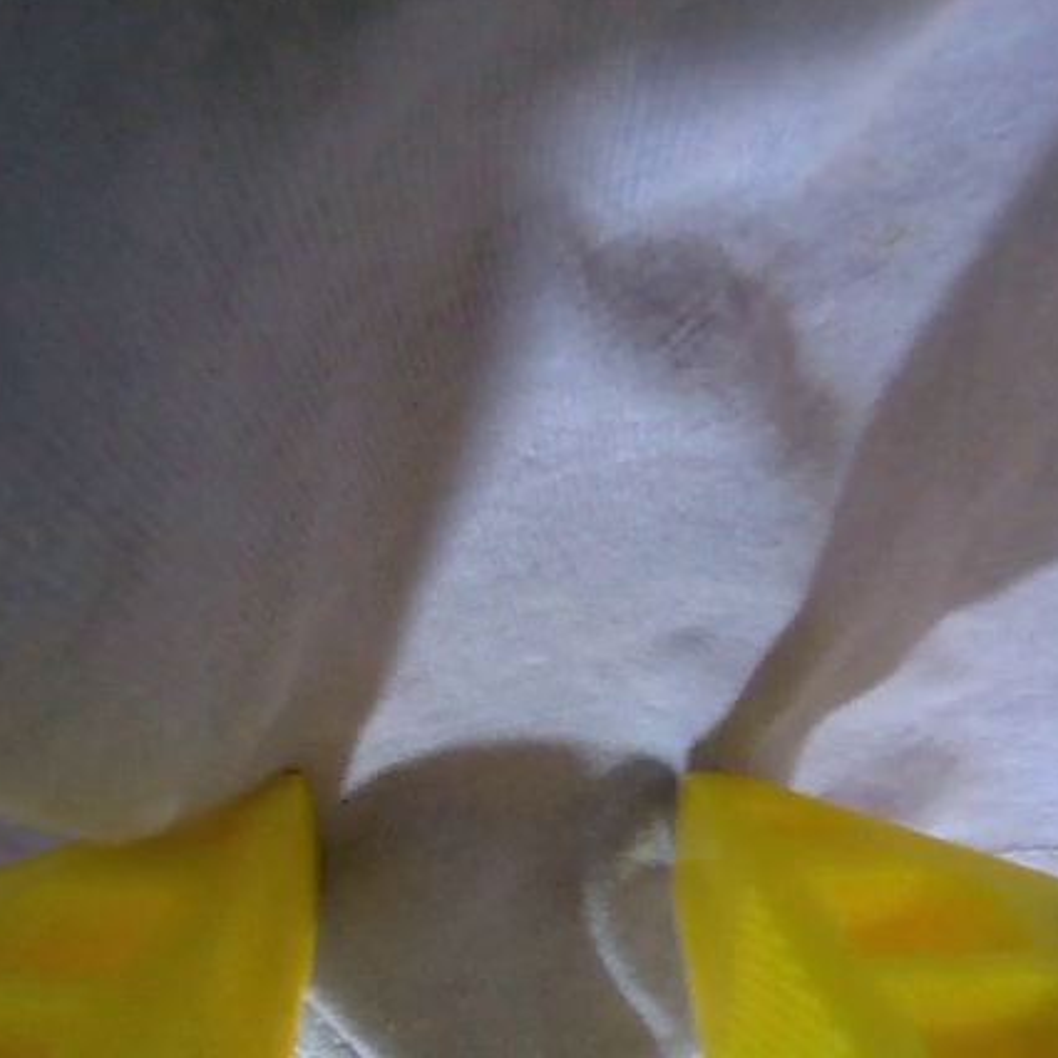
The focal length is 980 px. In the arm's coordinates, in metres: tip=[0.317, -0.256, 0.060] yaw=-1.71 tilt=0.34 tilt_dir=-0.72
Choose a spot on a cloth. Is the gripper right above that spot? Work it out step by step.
Cloth: at (396, 336)
Where the gripper would land: (479, 783)
Gap right in the image ≈ -0.008 m
Gap up in the image ≈ 0.046 m
Image right, in the arm's axes = (cos(yaw), sin(yaw)) = (cos(-1.71), sin(-1.71)) = (-0.139, -0.990)
Image up, in the arm's axes = (-sin(yaw), cos(yaw)) = (0.990, -0.139)
Move = gap right × image right + gap up × image up = -0.008 × (-0.139, -0.990) + 0.046 × (0.990, -0.139) = (0.047, 0.002) m
Goal = tip + move = (0.317, -0.256) + (0.047, 0.002) = (0.364, -0.254) m
Length of the move = √(0.047² + 0.002²) = 0.047 m
Lined up (within 0.02 m)? 0.047 ≥ 0.02, so no
